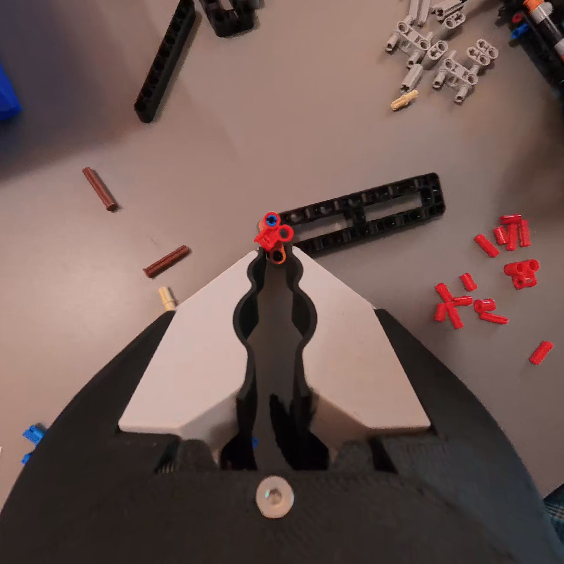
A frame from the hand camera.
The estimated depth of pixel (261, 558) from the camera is 43 millimetres.
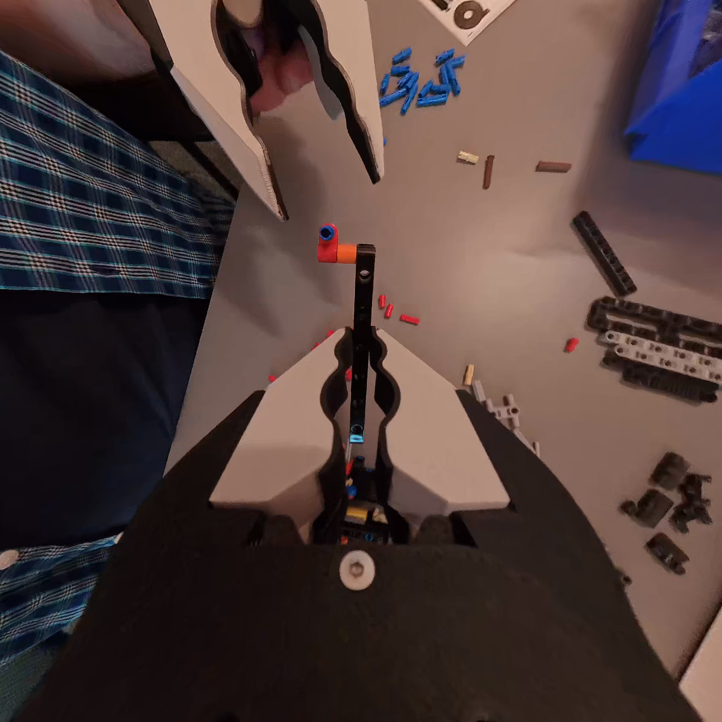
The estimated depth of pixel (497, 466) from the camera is 72 millimetres.
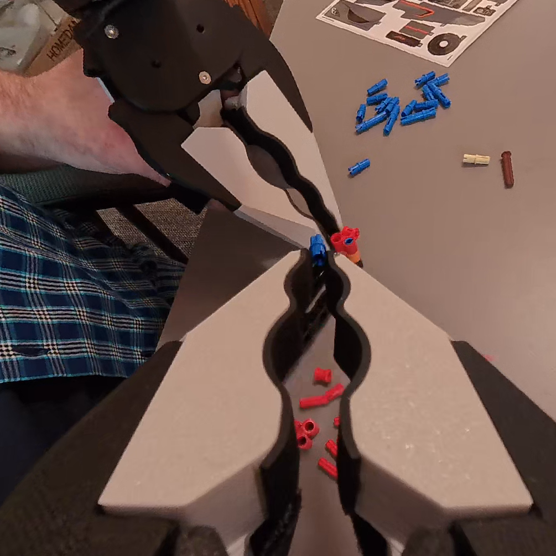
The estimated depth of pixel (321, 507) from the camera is 210 millimetres.
